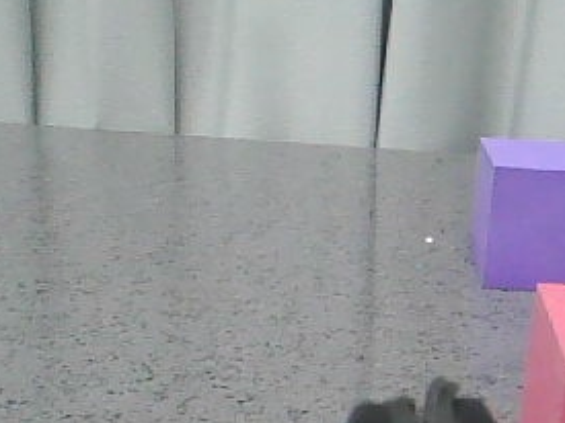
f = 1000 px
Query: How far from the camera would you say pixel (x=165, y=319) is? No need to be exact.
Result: The depth is 42 centimetres.
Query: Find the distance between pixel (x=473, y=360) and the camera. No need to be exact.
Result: It's 39 centimetres away.
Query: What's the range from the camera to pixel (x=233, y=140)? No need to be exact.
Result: Roughly 73 centimetres.
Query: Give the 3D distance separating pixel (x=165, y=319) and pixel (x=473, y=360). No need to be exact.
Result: They're about 13 centimetres apart.
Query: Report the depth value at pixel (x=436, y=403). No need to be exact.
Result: 12 centimetres from the camera.
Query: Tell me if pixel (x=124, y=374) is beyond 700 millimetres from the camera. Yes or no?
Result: No
